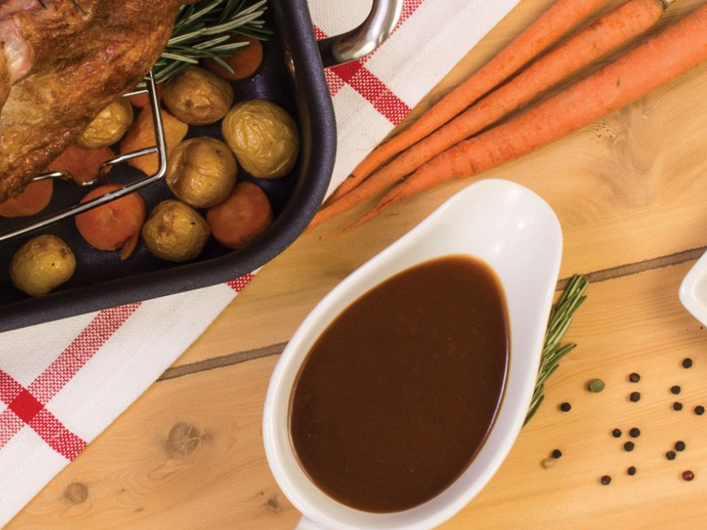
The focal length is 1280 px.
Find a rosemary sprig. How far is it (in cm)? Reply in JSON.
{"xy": [556, 336], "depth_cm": 56.6}
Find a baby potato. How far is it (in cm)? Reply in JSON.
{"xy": [261, 137], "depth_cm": 52.3}
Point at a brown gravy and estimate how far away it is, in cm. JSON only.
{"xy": [403, 387], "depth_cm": 54.0}
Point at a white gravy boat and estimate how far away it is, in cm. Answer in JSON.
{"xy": [527, 297], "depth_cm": 54.2}
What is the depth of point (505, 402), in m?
0.54
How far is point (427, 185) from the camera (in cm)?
58.0
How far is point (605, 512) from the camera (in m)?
0.59
